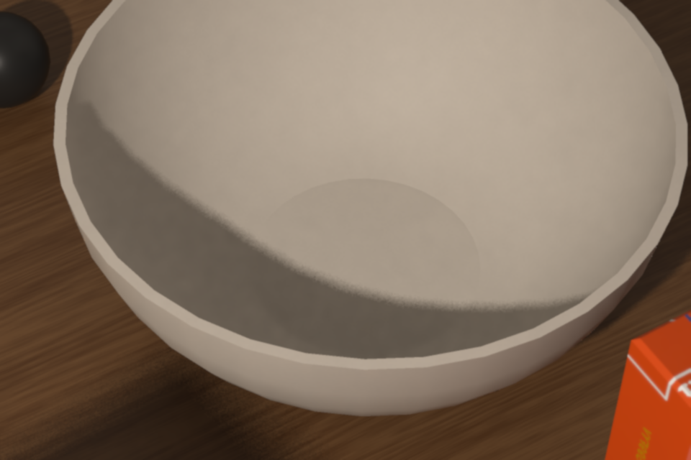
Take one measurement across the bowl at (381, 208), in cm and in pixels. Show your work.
Physical span ~ 15.0 cm
Edge pixels: (70, 208), (675, 208)
Apparent span = 675 - 70 = 605 px
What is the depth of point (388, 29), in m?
0.560
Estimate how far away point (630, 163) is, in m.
0.517
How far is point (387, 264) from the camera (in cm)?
53.7
